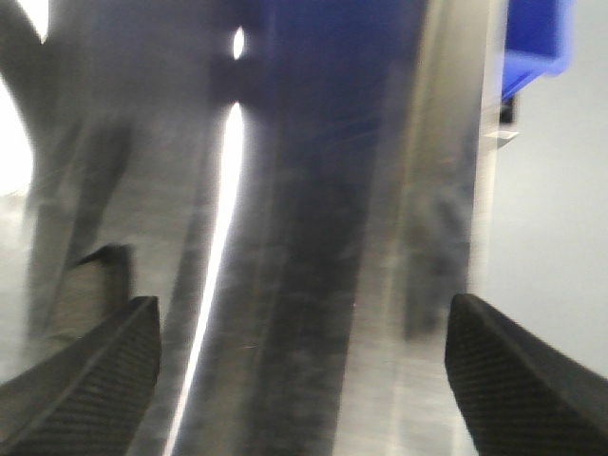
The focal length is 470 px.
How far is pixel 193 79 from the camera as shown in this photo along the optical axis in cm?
31.8

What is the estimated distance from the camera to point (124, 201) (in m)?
0.30

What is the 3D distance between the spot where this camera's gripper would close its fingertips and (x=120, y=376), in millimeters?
44

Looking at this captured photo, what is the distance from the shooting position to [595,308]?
1038 mm

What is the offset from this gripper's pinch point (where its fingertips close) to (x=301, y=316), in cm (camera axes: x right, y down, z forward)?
(0.0, 3.2, 15.7)

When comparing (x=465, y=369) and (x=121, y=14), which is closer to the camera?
(x=465, y=369)

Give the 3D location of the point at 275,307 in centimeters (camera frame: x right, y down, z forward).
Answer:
(-1.6, 5.7, 28.0)

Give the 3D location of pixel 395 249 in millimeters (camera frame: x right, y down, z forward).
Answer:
(56, 22, 279)

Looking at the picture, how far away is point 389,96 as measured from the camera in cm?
29.9

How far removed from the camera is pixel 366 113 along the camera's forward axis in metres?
0.30

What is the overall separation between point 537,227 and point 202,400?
3.273 ft

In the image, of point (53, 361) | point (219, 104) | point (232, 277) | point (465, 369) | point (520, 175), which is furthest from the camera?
point (520, 175)

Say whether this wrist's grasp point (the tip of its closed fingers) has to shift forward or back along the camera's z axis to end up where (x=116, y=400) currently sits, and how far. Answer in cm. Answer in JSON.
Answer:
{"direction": "back", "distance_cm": 2.5}

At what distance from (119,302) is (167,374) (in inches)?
2.04

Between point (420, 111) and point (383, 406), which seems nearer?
point (383, 406)

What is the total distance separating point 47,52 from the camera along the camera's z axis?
332mm

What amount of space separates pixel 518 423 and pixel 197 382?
0.22 m

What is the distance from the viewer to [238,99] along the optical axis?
0.31 m

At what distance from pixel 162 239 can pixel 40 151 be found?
0.11 m

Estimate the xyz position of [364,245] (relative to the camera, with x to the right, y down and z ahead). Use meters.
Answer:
(0.037, 0.020, 0.282)

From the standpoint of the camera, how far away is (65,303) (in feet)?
0.95

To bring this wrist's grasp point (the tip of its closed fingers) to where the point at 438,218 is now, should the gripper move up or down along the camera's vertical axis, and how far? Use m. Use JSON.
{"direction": "up", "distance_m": 0.026}

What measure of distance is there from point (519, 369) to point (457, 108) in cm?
22.9

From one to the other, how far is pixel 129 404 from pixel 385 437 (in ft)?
0.65

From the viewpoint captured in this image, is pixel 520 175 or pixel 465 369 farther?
pixel 520 175

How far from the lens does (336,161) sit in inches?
11.58

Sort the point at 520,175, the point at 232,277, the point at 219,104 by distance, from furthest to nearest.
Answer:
the point at 520,175, the point at 219,104, the point at 232,277
